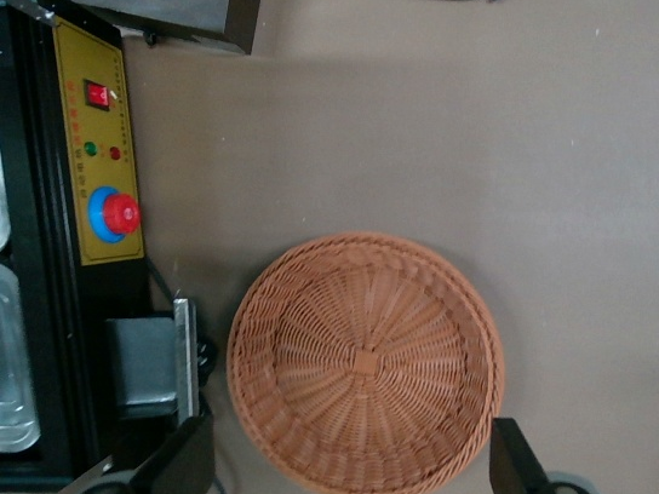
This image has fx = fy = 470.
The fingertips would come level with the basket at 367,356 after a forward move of 34.8 centimeters.
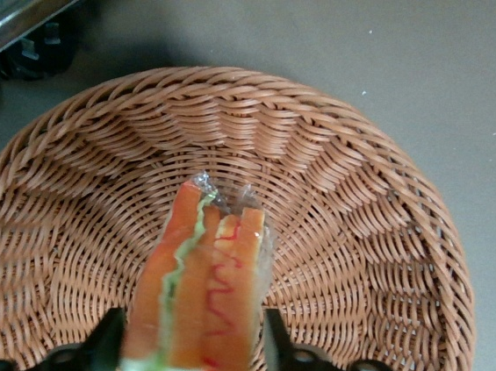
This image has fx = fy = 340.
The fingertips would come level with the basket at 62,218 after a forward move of 6.4 centimeters.
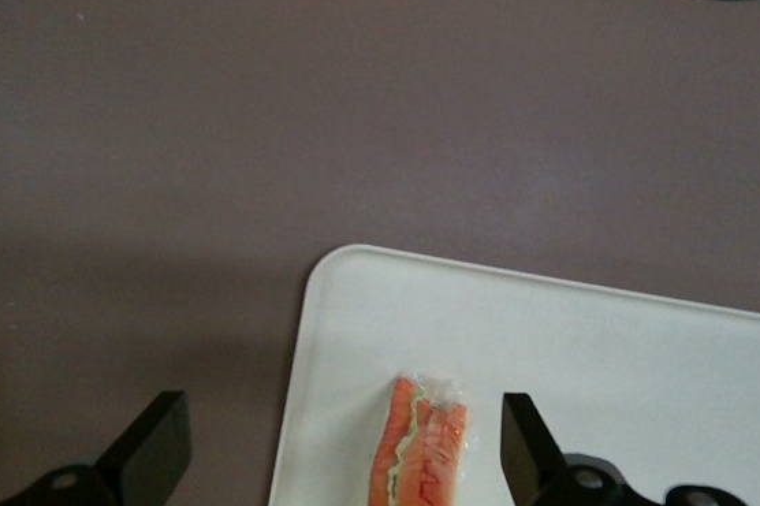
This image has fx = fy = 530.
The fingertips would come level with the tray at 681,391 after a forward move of 19.8 centimeters.
